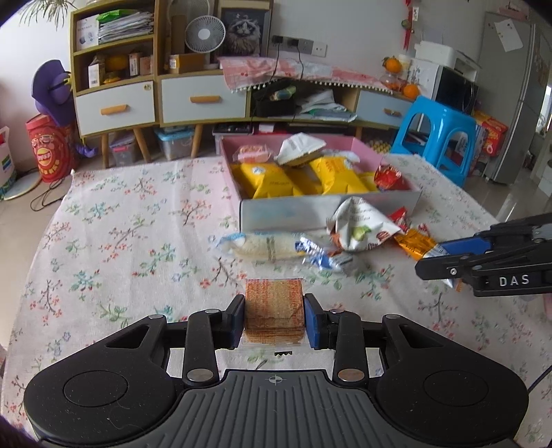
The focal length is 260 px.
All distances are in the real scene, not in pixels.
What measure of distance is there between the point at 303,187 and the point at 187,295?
0.696ft

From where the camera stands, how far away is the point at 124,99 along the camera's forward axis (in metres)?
0.807

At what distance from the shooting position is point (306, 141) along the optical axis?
370 mm

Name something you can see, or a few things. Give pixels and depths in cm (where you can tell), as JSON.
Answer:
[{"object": "square orange-brown wafer packet", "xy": [274, 305], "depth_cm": 13.3}, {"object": "floral tablecloth", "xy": [120, 241], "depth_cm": 25.9}, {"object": "pink-lined box", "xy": [329, 215]}, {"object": "white triangular nut bag", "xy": [358, 225], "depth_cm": 24.3}, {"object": "long white rice-cracker pack", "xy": [265, 244], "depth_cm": 24.5}]

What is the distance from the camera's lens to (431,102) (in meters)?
0.939

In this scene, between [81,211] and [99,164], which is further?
[99,164]

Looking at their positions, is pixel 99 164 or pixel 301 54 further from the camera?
pixel 301 54

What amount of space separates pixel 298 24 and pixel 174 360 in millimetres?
1485

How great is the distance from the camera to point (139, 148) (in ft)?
3.326

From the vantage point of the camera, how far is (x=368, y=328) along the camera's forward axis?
9.1cm

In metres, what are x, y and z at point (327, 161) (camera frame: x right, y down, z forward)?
(0.071, -0.108, 0.348)

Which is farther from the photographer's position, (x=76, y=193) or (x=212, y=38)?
(x=212, y=38)

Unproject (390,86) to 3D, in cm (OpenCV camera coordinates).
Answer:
(67.6, -90.3, 123.1)

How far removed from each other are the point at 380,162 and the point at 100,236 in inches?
16.73

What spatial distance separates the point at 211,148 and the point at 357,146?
0.918 m

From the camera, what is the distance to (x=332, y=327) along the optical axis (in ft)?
0.314

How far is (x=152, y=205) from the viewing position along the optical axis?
31.4 cm

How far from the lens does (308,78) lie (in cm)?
99.5
